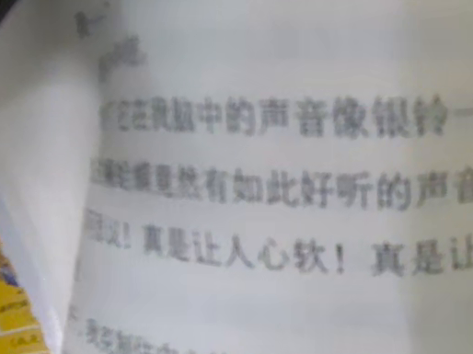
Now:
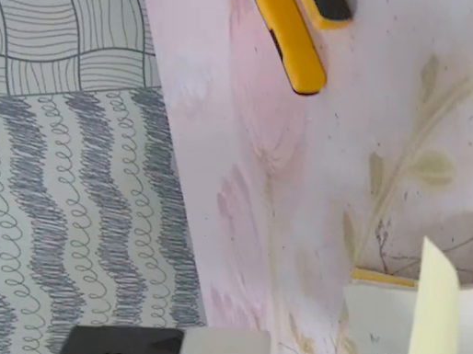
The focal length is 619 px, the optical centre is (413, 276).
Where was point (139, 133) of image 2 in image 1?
out of view
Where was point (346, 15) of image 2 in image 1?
out of view
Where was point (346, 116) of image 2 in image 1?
out of view
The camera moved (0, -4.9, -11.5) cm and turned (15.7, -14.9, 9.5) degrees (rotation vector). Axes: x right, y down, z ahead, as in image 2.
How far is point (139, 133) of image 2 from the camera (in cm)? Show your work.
Same point in image 1: out of view, so can't triangulate
Depth by eye ≈ 59.9 cm
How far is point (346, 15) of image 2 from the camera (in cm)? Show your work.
Same point in image 1: out of view, so can't triangulate
Depth by eye ≈ 25.8 cm
